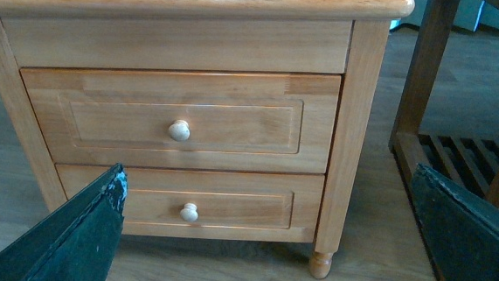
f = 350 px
What distance along the pointing axis separates the jaws from the drawer seen at x=182, y=118 (centimeters)? Round it. About 27 centimetres.
Is the drawer seen at x=182, y=118 leftward or rightward of the gripper? Left.
